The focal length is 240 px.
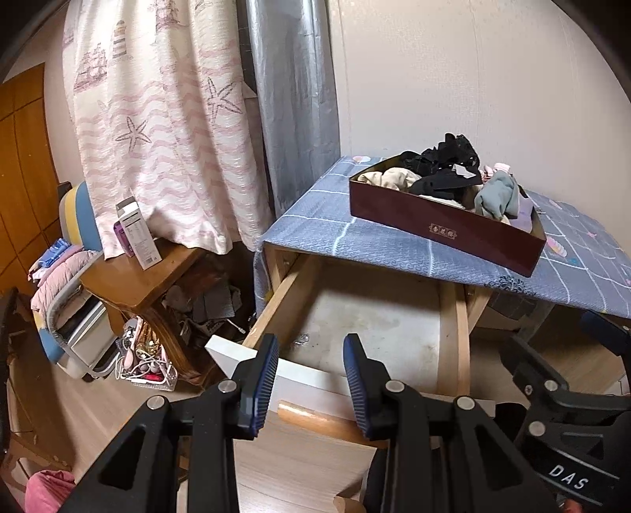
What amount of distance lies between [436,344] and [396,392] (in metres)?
0.32

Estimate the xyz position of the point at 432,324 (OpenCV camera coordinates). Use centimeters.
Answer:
(20.1, 8.2, 36.1)

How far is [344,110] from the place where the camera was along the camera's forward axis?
0.59 m

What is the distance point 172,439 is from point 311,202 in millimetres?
368

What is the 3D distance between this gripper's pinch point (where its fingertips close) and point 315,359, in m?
0.23

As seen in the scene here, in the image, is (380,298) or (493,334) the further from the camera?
(493,334)

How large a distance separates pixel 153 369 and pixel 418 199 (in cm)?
94.6

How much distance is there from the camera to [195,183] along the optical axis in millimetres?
636

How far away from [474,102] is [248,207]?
0.75m

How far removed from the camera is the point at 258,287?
1.163 feet

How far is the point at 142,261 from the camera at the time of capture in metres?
0.61

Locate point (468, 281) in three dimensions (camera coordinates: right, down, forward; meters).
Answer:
(0.169, 0.007, 0.221)

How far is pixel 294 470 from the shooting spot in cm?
62.4

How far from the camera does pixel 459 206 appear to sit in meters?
0.27

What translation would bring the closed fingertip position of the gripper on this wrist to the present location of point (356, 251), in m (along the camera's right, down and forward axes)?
(0.049, -0.060, 0.122)

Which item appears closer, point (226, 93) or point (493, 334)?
point (226, 93)

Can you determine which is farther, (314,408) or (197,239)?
(197,239)

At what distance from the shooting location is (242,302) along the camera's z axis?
1.01m

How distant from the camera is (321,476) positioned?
60.4 centimetres

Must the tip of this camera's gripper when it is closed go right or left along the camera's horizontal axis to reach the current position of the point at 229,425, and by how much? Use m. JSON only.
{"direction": "left", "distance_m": 0.027}

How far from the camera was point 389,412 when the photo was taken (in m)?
0.07

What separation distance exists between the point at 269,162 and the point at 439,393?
0.69 meters

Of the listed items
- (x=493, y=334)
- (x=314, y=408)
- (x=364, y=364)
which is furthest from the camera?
(x=493, y=334)

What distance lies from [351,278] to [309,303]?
9.9 cm

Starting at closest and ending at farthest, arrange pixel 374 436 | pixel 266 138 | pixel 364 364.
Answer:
1. pixel 374 436
2. pixel 364 364
3. pixel 266 138

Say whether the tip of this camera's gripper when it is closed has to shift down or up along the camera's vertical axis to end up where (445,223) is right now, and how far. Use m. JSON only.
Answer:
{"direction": "up", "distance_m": 0.096}

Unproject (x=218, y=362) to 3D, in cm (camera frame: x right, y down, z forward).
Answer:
(-9.3, 8.7, 22.0)
